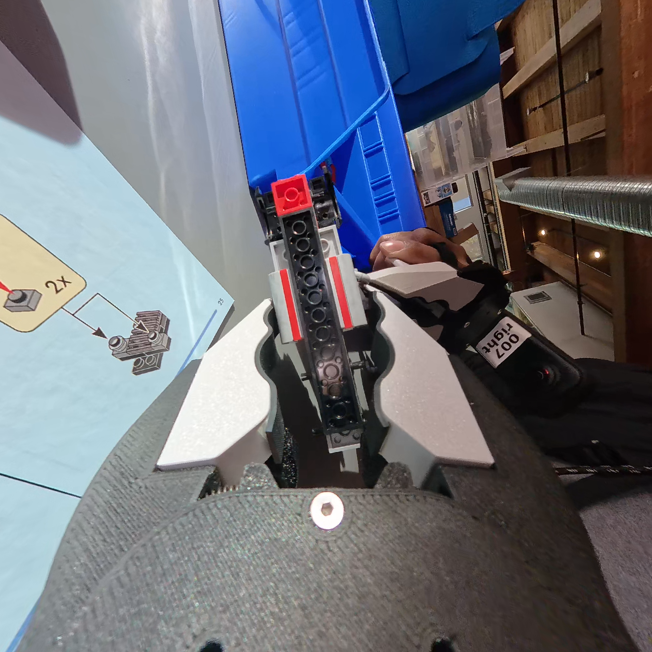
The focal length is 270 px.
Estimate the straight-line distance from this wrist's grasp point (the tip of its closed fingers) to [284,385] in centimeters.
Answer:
6.3

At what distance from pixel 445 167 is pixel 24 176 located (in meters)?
1.784

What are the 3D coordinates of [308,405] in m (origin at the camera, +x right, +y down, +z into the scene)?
(-0.012, 0.056, 0.193)

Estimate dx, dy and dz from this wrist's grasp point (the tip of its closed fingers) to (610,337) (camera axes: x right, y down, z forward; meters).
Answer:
(4.282, 0.188, 3.971)

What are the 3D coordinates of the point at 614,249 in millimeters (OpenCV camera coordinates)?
(3357, -888, 3187)

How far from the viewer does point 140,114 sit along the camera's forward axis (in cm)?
12.3

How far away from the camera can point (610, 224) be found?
104.04 inches

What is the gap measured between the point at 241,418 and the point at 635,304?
15.577ft

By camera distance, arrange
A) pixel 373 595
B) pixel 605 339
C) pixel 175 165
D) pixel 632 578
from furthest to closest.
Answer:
pixel 605 339, pixel 632 578, pixel 175 165, pixel 373 595

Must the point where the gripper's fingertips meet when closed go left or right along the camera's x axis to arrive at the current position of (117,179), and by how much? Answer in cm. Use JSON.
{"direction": "left", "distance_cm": 8.1}

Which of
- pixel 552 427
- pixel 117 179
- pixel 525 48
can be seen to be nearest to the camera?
pixel 117 179

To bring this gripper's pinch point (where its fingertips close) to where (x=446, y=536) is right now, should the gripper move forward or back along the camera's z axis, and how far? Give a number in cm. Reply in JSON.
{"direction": "back", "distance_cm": 10.5}

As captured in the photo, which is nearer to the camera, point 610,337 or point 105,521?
point 105,521

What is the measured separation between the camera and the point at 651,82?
241.3 centimetres

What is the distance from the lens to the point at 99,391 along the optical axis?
0.277 ft

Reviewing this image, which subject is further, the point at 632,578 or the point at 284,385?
the point at 632,578

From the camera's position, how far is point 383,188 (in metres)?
0.345

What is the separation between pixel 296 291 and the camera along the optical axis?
117 millimetres

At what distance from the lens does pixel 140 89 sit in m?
0.126

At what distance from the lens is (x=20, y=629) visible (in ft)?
0.199

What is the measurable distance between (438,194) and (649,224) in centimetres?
210.6

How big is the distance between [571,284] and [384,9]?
6.146 meters

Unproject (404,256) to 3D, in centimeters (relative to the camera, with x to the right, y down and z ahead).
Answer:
(5.7, -5.0, 19.9)

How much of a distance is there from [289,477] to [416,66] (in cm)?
57.7

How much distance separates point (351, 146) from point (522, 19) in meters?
7.614

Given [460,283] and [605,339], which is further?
[605,339]

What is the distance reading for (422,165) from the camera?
1.489 m
